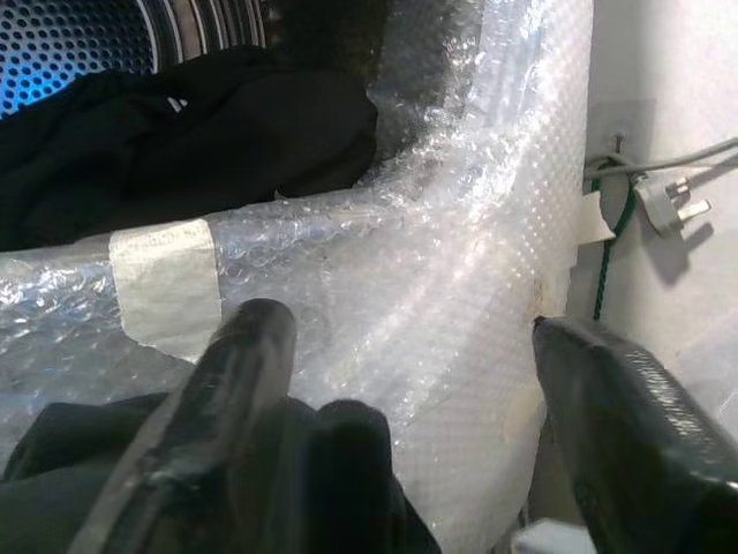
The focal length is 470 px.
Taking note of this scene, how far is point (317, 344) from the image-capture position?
0.645ft

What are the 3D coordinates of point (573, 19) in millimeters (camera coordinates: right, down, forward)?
(114, -143, 259)

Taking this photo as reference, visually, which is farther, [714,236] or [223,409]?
[714,236]

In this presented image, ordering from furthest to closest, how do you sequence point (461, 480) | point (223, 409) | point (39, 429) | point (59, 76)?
1. point (59, 76)
2. point (461, 480)
3. point (39, 429)
4. point (223, 409)

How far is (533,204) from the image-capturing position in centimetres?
26.8

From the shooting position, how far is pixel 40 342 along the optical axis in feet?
0.461

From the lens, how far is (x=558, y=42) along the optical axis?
255 millimetres

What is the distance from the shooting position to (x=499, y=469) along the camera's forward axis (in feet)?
1.085

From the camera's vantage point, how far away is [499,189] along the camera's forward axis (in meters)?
0.254

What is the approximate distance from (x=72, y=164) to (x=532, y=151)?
241mm

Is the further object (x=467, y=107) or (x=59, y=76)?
(x=59, y=76)

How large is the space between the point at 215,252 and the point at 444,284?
12.1 centimetres

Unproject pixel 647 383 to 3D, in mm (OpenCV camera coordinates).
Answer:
(39, 16, 66)

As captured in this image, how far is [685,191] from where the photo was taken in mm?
403

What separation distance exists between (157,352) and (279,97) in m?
0.145

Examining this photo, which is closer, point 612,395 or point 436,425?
point 612,395

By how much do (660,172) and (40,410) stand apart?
0.461 meters

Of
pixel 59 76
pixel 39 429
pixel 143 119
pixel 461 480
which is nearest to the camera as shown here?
pixel 39 429

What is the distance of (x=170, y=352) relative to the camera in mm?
160

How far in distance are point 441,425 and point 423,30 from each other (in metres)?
0.222

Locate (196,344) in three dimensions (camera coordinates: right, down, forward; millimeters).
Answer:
(-61, 25, 165)

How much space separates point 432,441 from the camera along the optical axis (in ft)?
0.841

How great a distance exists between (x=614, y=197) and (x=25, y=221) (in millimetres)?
440
